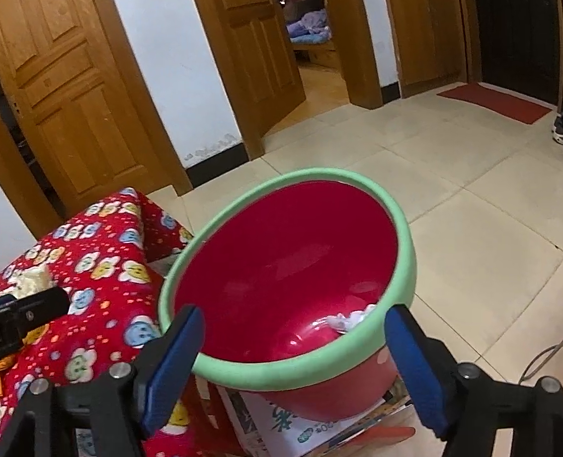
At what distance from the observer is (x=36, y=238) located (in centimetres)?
134.6

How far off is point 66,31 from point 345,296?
1.838 metres

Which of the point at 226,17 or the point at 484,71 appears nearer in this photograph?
the point at 226,17

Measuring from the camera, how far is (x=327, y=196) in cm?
34.6

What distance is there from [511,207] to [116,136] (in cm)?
194.1

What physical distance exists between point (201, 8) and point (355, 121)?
110.9 cm

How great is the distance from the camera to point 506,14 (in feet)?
4.425

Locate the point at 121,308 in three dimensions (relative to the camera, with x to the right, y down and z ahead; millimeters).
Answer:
(-142, 71, 241)

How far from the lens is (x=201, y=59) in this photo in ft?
4.313

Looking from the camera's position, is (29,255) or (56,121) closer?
(29,255)

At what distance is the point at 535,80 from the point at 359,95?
136.4 centimetres

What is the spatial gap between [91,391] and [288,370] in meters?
0.139

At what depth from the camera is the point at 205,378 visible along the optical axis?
0.658 ft

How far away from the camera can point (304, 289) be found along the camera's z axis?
449 mm

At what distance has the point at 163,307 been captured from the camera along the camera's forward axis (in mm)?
261

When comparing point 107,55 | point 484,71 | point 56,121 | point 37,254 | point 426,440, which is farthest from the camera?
point 484,71

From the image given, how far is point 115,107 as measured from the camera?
1429 mm

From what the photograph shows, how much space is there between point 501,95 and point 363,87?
1060 millimetres

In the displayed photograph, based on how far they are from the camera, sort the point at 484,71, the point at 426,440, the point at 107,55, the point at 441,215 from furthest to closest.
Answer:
the point at 484,71, the point at 107,55, the point at 441,215, the point at 426,440

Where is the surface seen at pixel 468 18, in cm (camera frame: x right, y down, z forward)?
(139.3, -159.7, 160.8)

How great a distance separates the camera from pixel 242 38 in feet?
5.369

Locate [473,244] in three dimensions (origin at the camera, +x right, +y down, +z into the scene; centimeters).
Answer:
(60.8, 5.0, 84.6)

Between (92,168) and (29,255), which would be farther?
(92,168)
